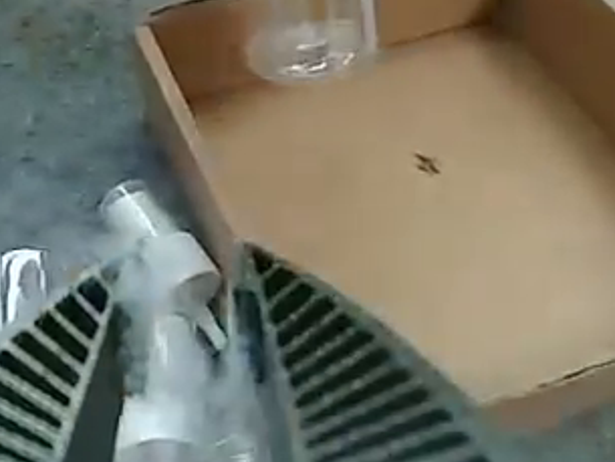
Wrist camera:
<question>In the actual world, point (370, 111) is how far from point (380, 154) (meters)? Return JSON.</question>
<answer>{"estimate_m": 0.019}</answer>
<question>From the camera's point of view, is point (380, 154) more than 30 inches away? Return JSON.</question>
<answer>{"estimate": false}</answer>
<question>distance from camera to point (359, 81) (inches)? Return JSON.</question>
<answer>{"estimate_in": 13.0}</answer>
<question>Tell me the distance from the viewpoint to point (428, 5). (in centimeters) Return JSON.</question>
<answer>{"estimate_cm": 33.7}</answer>
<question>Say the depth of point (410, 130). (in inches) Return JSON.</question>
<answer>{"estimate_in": 12.5}</answer>
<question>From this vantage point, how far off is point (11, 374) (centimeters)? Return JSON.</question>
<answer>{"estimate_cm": 10.3}</answer>
